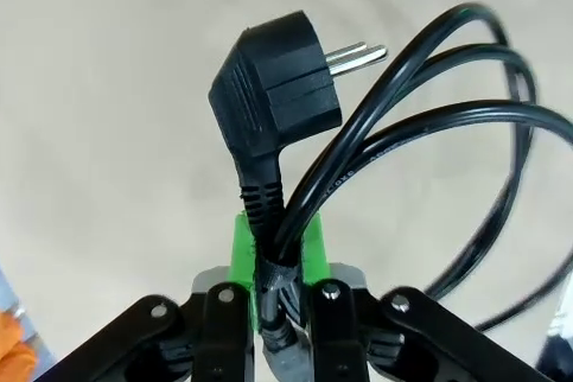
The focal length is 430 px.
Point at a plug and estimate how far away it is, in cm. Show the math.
Pixel: (272, 96)
Endpoints: (214, 78), (307, 137)
Span in the image = √((307 − 214)² + (137 − 78)²) = 110 px
Real span ≈ 3.2 cm
Depth = focal length × real span / span in the image = 430 × 3.2 / 110 = 12.5 cm
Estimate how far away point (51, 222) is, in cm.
34.9
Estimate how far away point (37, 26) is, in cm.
28.0
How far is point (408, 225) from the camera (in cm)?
33.2
